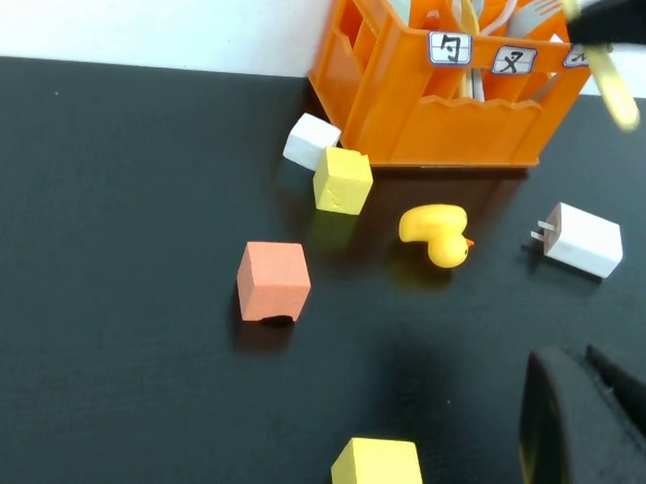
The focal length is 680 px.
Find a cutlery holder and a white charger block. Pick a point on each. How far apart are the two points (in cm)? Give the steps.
Cutlery holder: at (394, 106), depth ≈ 54.5 cm
White charger block: at (312, 135), depth ≈ 55.3 cm
Gap across the image ≈ 6.9 cm
Depth gap = 55.3 - 54.5 = 0.8 cm
Total distance = √(gap across the image² + depth gap²) = √(6.9² + 0.8²) = 6.9 cm
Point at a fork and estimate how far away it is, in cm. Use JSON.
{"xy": [537, 11], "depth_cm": 56.5}
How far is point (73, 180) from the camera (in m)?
0.479
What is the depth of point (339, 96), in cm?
59.8
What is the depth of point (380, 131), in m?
0.562
